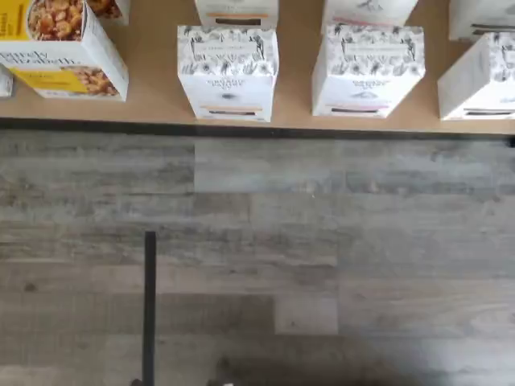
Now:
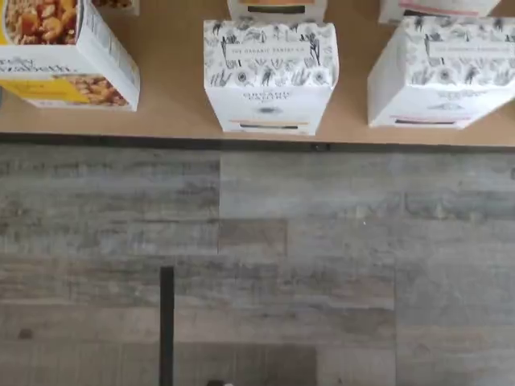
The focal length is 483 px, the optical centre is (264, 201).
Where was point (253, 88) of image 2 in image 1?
[215, 76]
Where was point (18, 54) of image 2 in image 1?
[35, 48]
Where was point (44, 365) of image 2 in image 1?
[45, 313]
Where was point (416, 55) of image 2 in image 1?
[334, 53]
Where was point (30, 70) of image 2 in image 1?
[43, 62]
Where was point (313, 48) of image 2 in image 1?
[259, 47]
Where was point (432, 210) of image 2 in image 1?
[368, 186]
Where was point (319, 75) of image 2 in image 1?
[263, 66]
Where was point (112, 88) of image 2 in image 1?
[107, 79]
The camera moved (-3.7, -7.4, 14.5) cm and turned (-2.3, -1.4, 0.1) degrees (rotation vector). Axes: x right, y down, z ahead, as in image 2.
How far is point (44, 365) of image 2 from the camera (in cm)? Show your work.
Same point in image 1: (45, 313)
Lens distortion: small
Corrected for the turn = (45, 313) rotated by (2.3, 1.4, -0.1) degrees = (61, 292)
Disparity in y = 292 - 365 = -73 px
Pixels from centre = 292 - 201 = 91 px
Depth = (focal length × move down - pixels from centre × move ahead) / disparity = (483 × (-7.4) - 91 × 14.5) / (-73) = (-3574.2 - 1319.5) / (-73) = -4893.7 / (-73) = 67.0 cm
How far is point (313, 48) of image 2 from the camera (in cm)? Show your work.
Same point in image 1: (259, 47)
Lens distortion: small
Corrected for the turn = (259, 47) rotated by (2.3, 1.4, -0.1) degrees = (271, 25)
Disparity in x = 271 - 313 = -42 px
Pixels from centre = 271 - 264 = 7 px
Depth = (focal length × move right - pixels from centre × move ahead) / disparity = (483 × (-3.7) - 7 × 14.5) / (-42) = (-1787.1 - 101.5) / (-42) = -1888.6 / (-42) = 45.0 cm
